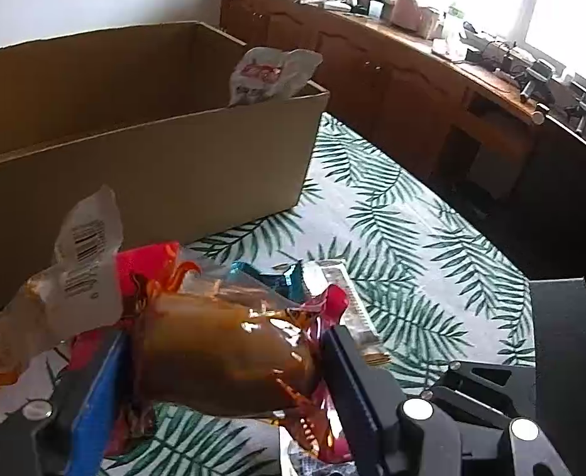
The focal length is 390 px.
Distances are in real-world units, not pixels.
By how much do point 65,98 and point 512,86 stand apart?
150.9 centimetres

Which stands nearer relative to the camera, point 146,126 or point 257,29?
point 146,126

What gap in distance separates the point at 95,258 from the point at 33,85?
1.150 feet

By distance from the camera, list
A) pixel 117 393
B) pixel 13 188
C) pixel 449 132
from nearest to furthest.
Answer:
pixel 117 393, pixel 13 188, pixel 449 132

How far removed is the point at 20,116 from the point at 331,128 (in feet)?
1.33

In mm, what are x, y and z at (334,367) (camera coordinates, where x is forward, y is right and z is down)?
(105, 12, 36)

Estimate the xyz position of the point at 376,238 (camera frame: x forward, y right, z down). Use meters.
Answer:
(0.380, 0.084, 0.000)

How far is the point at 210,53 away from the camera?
404 mm

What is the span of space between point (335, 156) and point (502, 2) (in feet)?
5.17

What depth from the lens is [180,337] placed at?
9.5 cm

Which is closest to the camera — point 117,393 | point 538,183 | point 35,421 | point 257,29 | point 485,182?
point 35,421

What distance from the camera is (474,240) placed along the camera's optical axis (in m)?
0.42

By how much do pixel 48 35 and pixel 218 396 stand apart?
6.939 ft

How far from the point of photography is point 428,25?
4.751ft

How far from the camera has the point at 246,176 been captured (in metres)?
0.30

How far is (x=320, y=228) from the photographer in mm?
371

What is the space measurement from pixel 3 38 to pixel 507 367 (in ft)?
7.08

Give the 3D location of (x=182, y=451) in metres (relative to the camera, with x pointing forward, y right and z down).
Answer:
(0.196, -0.061, 0.127)

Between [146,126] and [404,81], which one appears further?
[404,81]

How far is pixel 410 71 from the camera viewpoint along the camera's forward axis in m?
1.31

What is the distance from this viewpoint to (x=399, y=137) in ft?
4.83

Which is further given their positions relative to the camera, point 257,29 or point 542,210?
point 257,29

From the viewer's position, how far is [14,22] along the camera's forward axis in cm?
129.3
